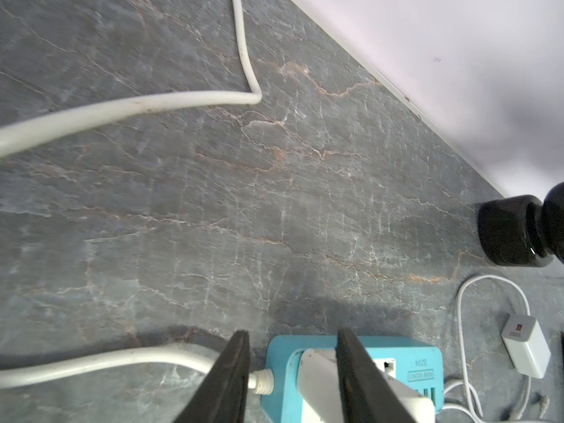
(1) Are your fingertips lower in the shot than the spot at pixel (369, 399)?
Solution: no
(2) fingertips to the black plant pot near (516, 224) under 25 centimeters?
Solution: no
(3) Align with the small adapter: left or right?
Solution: right
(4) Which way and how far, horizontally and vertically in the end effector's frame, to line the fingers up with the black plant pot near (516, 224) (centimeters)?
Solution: 29.2 centimeters right / 6.5 centimeters down
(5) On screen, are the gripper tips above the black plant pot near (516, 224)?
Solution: no
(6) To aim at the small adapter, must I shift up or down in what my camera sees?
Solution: down
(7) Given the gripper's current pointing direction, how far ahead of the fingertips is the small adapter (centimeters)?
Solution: 13.2 centimeters
